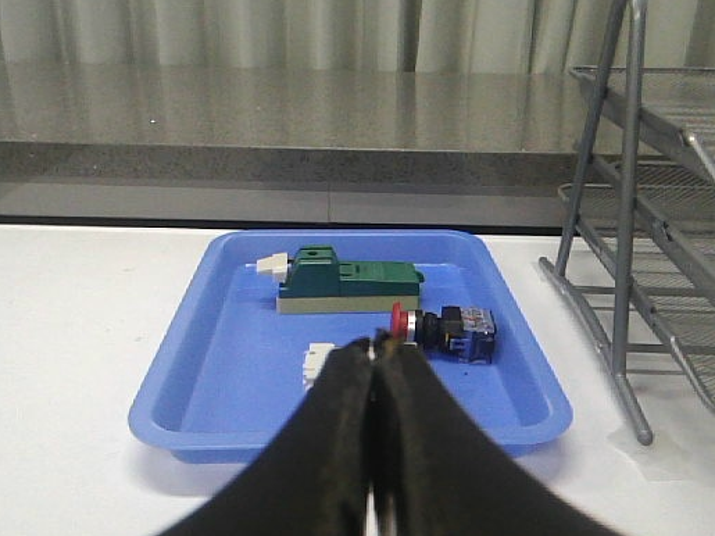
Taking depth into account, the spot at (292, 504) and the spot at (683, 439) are 43.1 centimetres apart.
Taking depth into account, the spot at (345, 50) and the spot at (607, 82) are 83.3 centimetres apart.
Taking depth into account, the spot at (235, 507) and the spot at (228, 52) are 128.5 centimetres apart.
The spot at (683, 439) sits 43.7 centimetres from the camera.
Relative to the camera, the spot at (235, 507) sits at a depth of 7.2 centimetres.
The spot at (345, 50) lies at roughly 126.5 centimetres from the camera.
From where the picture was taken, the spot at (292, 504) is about 7.2 centimetres away.
